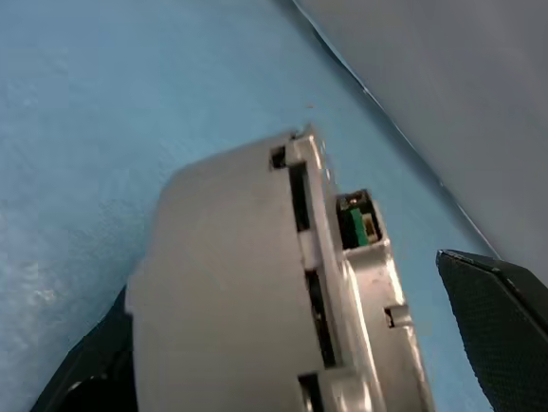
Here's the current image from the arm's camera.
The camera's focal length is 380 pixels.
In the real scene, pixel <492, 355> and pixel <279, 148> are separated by 6.3 cm, point to point.
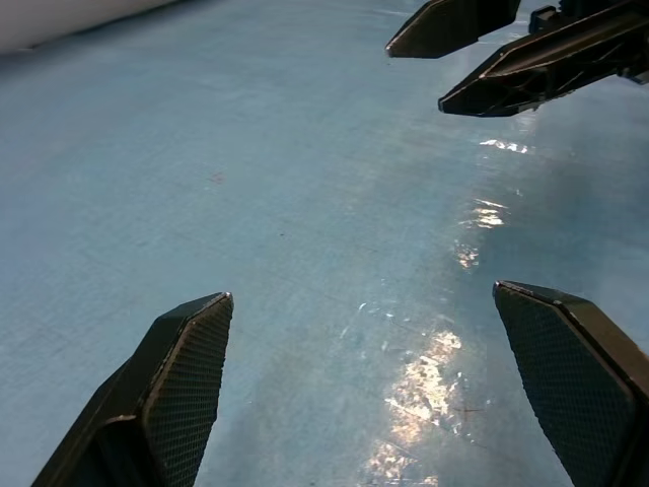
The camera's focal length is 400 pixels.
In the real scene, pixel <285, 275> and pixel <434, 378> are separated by 7.7 cm, point to point.
